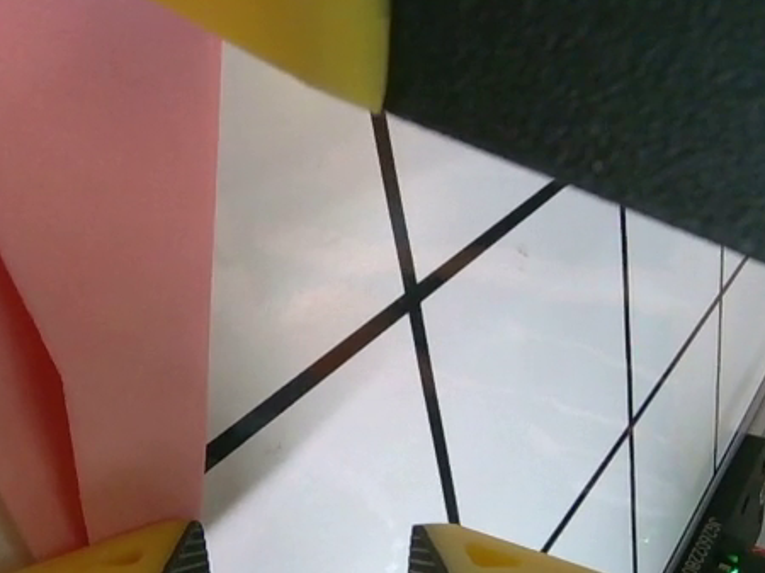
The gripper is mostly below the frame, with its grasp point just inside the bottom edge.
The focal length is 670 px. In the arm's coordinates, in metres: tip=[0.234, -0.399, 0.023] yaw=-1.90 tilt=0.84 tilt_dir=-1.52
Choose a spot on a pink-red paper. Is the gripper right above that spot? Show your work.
Pink-red paper: at (36, 104)
Where the gripper would land: (235, 516)
Error right in the image ≈ -0.029 m
Error up in the image ≈ 0.059 m
Image right, in the arm's axes = (cos(yaw), sin(yaw)) = (cos(-1.90), sin(-1.90)) = (-0.323, -0.946)
Image up, in the arm's axes = (-sin(yaw), cos(yaw)) = (0.946, -0.323)
Move = error right × image right + error up × image up = -0.029 × (-0.323, -0.946) + 0.059 × (0.946, -0.323) = (0.065, 0.008) m
Goal = tip + move = (0.234, -0.399) + (0.065, 0.008) = (0.299, -0.391) m
Length of the move = √(0.065² + 0.008²) = 0.065 m
Lined up (within 0.02 m)? 0.065 ≥ 0.02, so no
